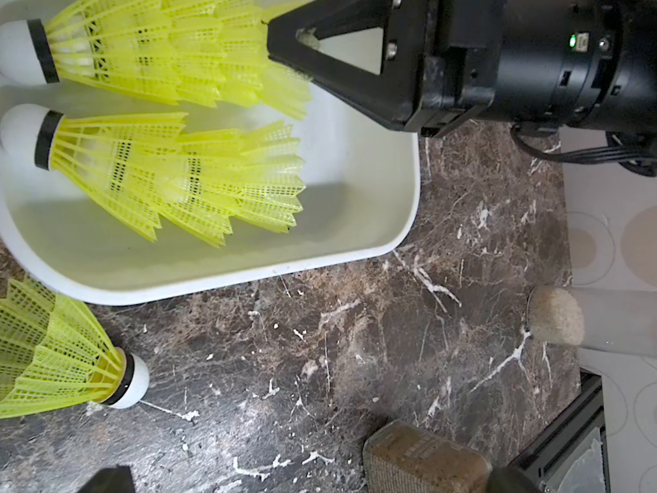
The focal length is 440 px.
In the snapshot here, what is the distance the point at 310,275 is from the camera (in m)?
0.326

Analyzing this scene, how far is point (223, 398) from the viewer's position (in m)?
0.279

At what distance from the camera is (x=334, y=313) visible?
341 mm

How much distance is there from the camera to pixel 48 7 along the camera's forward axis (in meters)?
0.207

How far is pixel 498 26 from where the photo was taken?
17.6 centimetres

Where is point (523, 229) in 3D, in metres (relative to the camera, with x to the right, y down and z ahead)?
(0.234, -0.019, 0.540)

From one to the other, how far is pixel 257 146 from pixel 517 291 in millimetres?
404

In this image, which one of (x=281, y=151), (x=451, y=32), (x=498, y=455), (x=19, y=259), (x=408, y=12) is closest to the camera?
(x=19, y=259)

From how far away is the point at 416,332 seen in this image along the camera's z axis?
0.405 meters

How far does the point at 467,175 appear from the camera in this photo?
464 millimetres

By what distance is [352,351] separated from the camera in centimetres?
35.3

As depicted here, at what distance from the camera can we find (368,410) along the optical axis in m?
0.364

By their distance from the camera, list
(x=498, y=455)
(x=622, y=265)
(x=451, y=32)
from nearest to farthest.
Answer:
(x=451, y=32), (x=498, y=455), (x=622, y=265)

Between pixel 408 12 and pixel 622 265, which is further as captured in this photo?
pixel 622 265

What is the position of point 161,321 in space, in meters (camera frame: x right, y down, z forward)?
(-0.099, 0.042, 0.253)

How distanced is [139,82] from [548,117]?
0.200 metres

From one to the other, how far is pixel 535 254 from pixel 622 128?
37.3 cm

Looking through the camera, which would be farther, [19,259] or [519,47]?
[519,47]

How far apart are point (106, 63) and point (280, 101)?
0.094 m

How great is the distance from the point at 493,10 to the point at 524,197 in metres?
0.405

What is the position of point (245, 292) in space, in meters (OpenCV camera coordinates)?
(-0.057, 0.029, 0.291)
